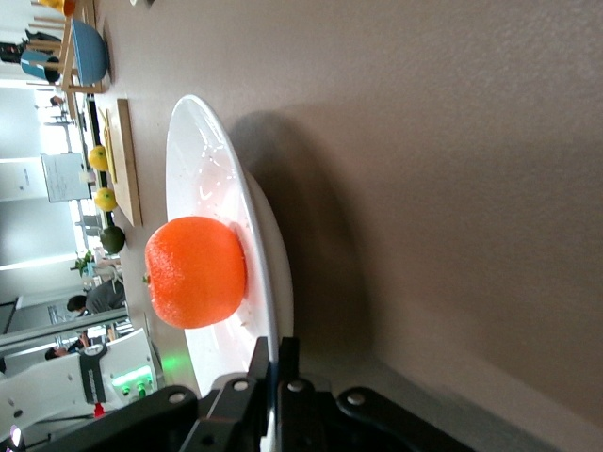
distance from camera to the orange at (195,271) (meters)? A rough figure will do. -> 0.21 m.
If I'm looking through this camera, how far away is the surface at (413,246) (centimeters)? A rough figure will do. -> 13 cm.
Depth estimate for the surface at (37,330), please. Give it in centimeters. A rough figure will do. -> 130 cm.
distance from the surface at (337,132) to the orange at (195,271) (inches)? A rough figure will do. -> 4 in.
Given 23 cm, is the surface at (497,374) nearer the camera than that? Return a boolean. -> True
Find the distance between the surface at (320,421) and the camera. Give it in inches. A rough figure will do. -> 4 in.
